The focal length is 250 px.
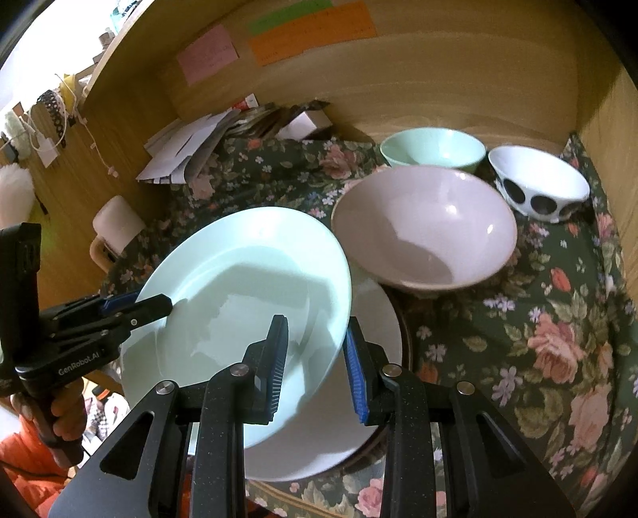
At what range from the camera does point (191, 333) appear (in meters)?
0.159

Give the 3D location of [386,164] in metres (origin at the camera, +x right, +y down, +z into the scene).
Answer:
(0.118, -0.157, 0.356)

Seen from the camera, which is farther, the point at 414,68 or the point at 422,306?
the point at 414,68

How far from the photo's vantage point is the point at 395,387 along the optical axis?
0.070 m

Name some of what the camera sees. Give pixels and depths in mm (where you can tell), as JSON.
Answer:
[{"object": "pink bowl", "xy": [427, 223], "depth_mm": 230}, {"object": "orange sleeve", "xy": [26, 458]}, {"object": "mint plate", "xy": [239, 287], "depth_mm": 171}, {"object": "mint bowl", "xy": [435, 150], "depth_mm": 313}, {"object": "white plate", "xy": [377, 319], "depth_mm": 163}, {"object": "dark-rimmed plate", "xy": [408, 339], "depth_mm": 151}]

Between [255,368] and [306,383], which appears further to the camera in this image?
[306,383]

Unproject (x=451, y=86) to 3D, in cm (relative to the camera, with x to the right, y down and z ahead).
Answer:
(20.0, -25.6, 24.3)

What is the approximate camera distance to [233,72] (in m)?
0.338

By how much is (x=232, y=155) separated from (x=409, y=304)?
31.9 centimetres

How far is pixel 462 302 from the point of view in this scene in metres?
0.172

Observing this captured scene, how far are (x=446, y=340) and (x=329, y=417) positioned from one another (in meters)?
0.100

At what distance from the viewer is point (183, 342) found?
0.155m

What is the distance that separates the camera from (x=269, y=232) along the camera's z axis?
18.6 centimetres

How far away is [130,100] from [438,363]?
2.160 ft

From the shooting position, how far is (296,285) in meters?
0.151

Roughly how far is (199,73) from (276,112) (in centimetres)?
20.8

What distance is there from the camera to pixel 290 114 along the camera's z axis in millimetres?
328
